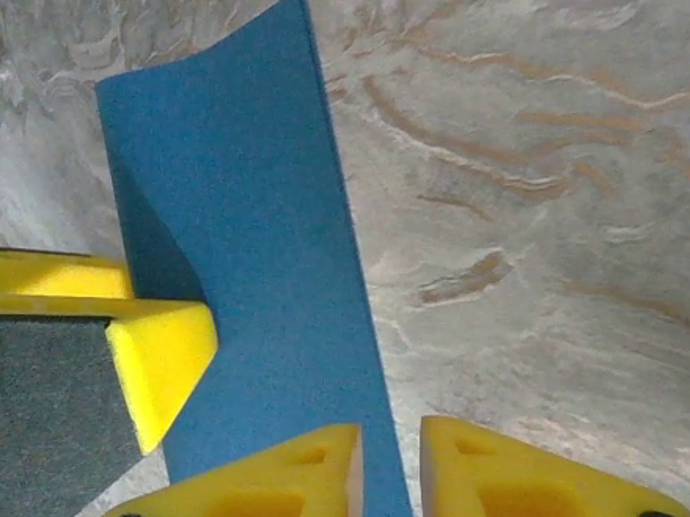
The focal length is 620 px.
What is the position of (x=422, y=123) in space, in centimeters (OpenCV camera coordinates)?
(1.6, -2.9, 12.7)

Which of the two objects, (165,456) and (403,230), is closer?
(403,230)

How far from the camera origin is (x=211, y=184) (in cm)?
18.1

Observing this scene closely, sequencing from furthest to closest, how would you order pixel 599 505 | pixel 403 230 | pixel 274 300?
pixel 274 300 → pixel 403 230 → pixel 599 505

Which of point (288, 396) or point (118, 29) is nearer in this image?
point (288, 396)

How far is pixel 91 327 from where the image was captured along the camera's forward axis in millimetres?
145

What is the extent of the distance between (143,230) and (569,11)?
0.153 meters

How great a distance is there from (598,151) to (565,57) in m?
0.018

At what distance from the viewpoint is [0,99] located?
1.014ft

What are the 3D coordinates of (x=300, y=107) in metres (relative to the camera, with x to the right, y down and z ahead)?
(-0.011, -0.038, 0.152)

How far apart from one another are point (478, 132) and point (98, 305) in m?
0.105

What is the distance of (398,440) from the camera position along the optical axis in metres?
0.149

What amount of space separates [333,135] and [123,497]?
0.210m

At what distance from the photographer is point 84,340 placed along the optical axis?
0.145 metres

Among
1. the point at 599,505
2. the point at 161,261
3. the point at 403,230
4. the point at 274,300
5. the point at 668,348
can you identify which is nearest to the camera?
the point at 599,505

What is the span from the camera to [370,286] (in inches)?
5.79

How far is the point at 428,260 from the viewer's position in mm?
133

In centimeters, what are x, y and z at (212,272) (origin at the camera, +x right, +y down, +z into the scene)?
(-3.9, 0.4, 18.6)

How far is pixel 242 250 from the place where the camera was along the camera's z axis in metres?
0.176

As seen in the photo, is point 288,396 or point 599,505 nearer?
point 599,505

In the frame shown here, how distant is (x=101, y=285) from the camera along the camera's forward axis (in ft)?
0.690

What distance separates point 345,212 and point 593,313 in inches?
2.50

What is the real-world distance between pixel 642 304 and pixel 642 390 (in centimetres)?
1.5
